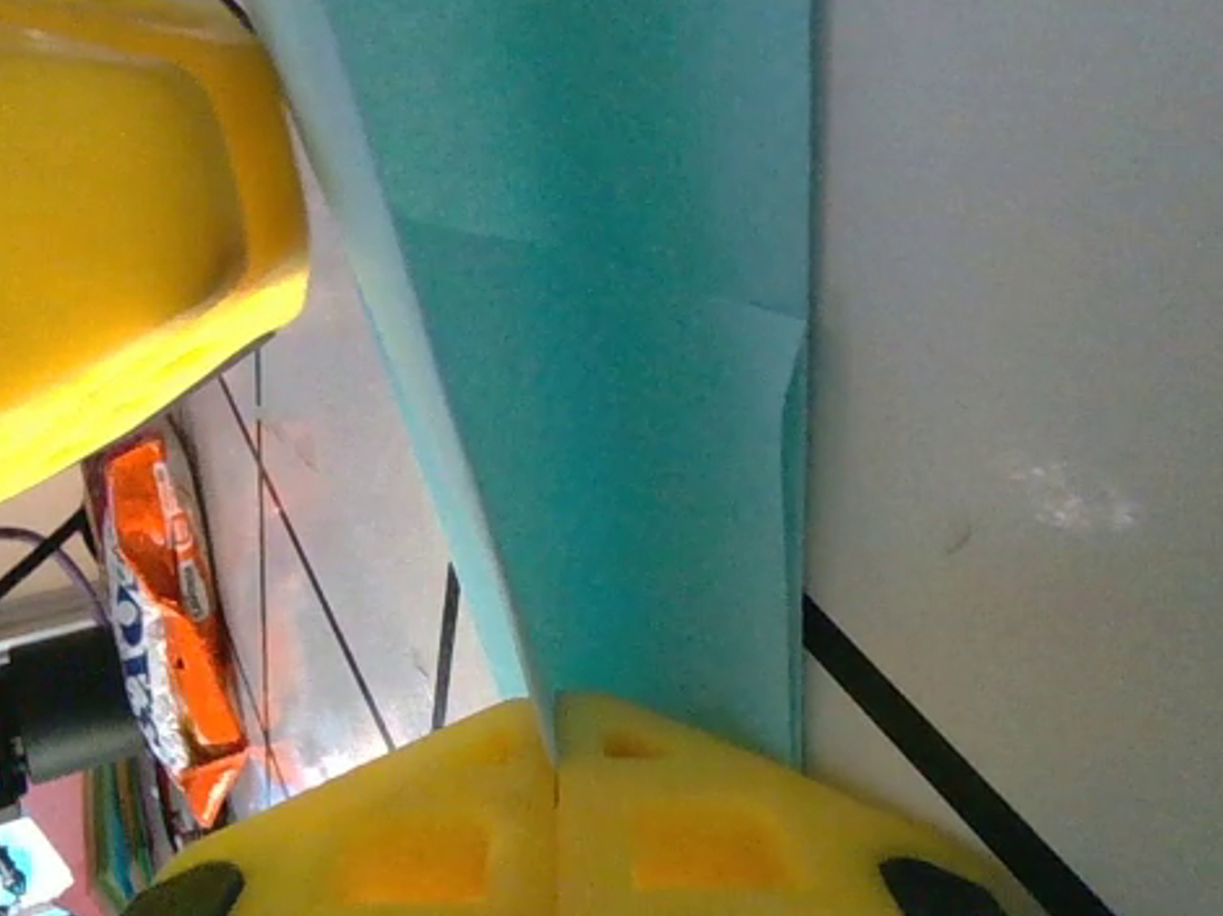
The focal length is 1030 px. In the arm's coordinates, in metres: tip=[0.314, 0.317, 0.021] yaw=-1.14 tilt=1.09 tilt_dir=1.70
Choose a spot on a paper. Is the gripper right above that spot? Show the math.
Paper: at (607, 128)
Where the gripper would land: (654, 719)
Error right in the picture ≈ 0.019 m, after correcting for the viewing angle (in raw pixels, the point is left of the landing spot)
Error up in the picture ≈ 0.054 m
Picture right, in the arm's axes = (cos(yaw), sin(yaw)) = (cos(-1.14), sin(-1.14)) = (0.418, -0.909)
Picture up, in the arm's axes = (-sin(yaw), cos(yaw)) = (0.909, 0.418)
Move = error right × picture right + error up × picture up = 0.019 × (0.418, -0.909) + 0.054 × (0.909, 0.418) = (0.057, 0.005) m
New position = tip + move = (0.314, 0.317) + (0.057, 0.005) = (0.371, 0.322) m
Distance to move = √(0.057² + 0.005²) = 0.057 m
Lined up (within 0.02 m)? 0.057 ≥ 0.02, so no
